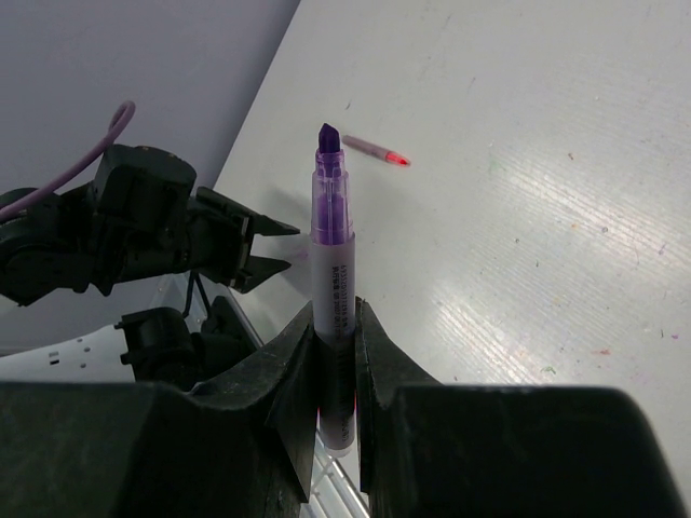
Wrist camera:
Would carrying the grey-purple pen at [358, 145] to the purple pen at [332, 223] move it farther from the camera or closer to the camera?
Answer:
closer
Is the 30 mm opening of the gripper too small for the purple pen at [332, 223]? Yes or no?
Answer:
no
